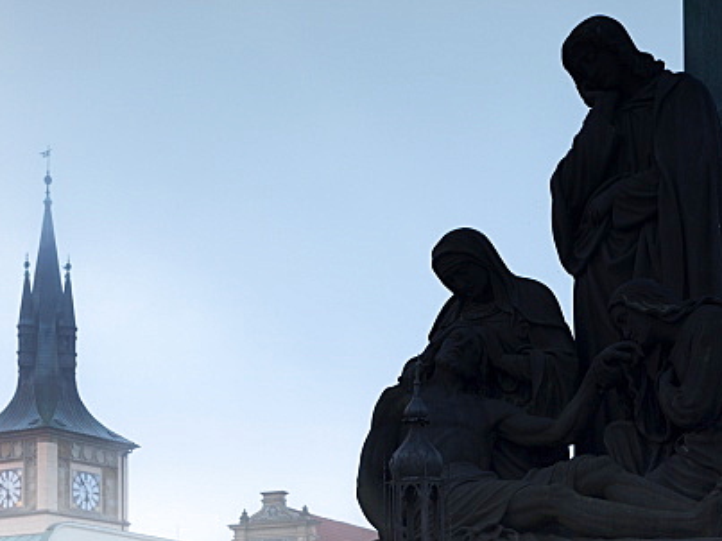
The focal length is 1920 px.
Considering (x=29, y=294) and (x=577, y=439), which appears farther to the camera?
(x=29, y=294)

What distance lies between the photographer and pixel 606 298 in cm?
608

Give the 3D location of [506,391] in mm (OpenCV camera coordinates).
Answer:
(459, 382, 6085)

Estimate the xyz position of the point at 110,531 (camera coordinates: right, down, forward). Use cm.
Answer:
(-561, 583, 4307)

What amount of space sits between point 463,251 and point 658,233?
66cm

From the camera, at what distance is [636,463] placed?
555cm

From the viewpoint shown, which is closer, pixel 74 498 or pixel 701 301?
pixel 701 301

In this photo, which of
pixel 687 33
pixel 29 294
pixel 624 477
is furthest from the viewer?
pixel 29 294

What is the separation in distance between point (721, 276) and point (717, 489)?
880 mm

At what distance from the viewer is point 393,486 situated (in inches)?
211

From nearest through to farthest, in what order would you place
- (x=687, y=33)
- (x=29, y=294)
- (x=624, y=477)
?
(x=624, y=477) → (x=687, y=33) → (x=29, y=294)

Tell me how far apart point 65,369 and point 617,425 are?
58.7 metres

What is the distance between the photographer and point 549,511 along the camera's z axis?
5.45m

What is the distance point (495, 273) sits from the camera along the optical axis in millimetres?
6257

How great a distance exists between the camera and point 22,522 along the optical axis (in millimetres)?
60758

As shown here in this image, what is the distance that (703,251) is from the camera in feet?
19.3

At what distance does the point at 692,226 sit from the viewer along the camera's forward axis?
232 inches

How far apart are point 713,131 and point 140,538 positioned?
39.6 m

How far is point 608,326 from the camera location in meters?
6.06

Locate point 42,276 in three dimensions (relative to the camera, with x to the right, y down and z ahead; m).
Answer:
(-10.12, 0.20, 61.06)

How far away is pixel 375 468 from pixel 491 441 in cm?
39

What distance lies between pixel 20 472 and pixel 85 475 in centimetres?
212

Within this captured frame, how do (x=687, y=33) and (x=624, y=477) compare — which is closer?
(x=624, y=477)
